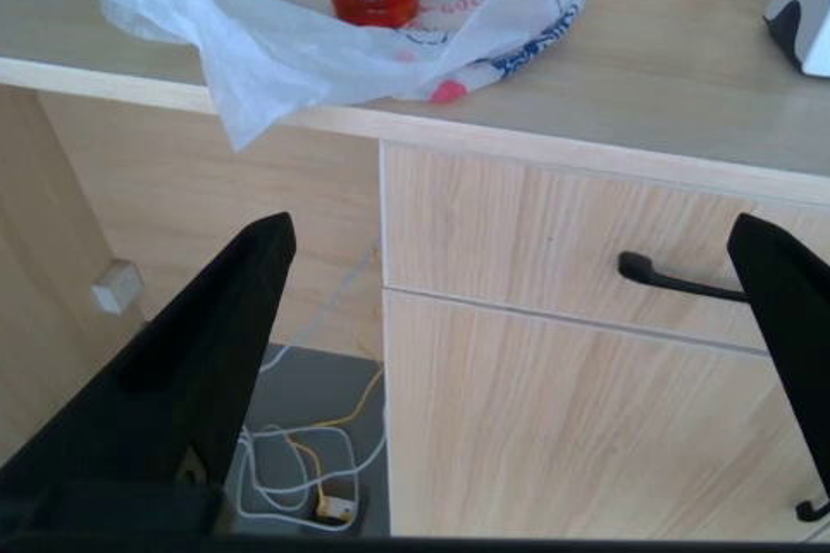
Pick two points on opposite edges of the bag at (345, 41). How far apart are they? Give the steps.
True size: about 22.8 cm
Edge pixels: (159, 41), (555, 41)
Apparent size = 555 - 159 = 396 px
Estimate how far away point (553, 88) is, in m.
0.356
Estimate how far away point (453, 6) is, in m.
0.430
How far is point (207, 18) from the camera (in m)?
0.258
